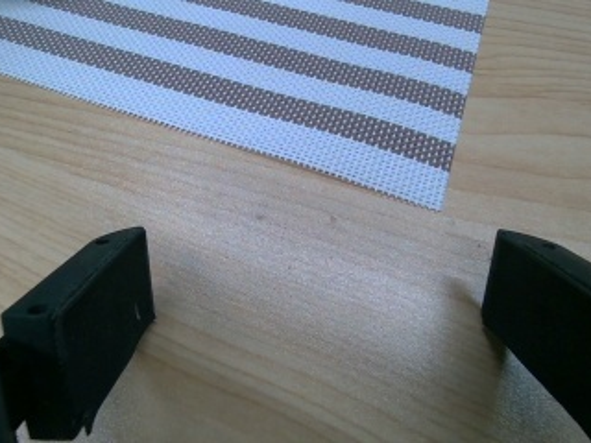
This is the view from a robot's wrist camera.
I want to know how far the spot at (50, 255) is from the camera. Round it. The camera is 11 cm from the spot at (50, 255).
I want to know how far the spot at (436, 82) is from the camera. Round it. The camera is 14 cm from the spot at (436, 82).
I want to know how far the spot at (67, 220) is from the camera. Round it. The camera is 11 cm from the spot at (67, 220).
I want to know how far the spot at (416, 72) is from the camera. Round it. The camera is 14 cm from the spot at (416, 72).
I want to know how far the spot at (32, 144) is from the camera. Round it. The camera is 12 cm from the spot at (32, 144).
